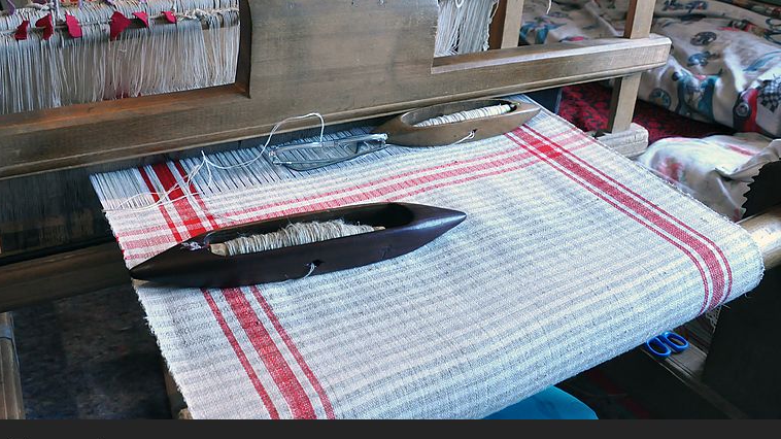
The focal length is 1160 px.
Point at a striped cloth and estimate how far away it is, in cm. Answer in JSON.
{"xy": [433, 302], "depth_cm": 84.9}
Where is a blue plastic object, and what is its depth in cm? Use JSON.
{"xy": [546, 407], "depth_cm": 118.1}
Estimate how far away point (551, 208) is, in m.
0.957
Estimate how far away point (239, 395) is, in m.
0.771
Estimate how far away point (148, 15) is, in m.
0.992
